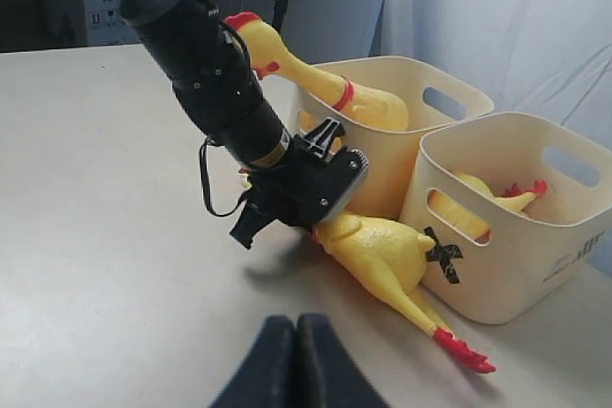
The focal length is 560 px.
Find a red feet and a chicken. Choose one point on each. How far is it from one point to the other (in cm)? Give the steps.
Red feet: at (477, 361), depth: about 49.9 cm
Chicken: at (382, 252), depth: about 54.4 cm
Gap across the image: about 11.8 cm
Depth gap = 54.4 - 49.9 = 4.5 cm
Total distance = sqrt(gap across the image^2 + depth gap^2) = sqrt(11.8^2 + 4.5^2) = 12.6 cm
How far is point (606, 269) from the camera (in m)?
0.838
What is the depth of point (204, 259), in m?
0.595
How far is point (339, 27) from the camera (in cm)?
138.4
